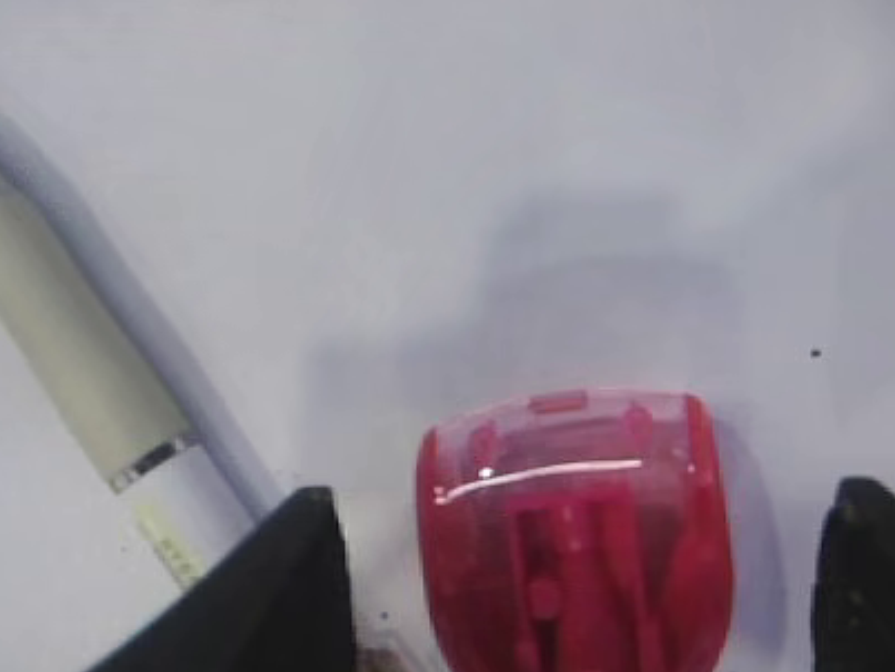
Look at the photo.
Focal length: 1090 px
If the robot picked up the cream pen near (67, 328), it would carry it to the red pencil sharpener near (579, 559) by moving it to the right in the frame.
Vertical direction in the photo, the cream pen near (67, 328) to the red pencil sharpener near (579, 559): down.
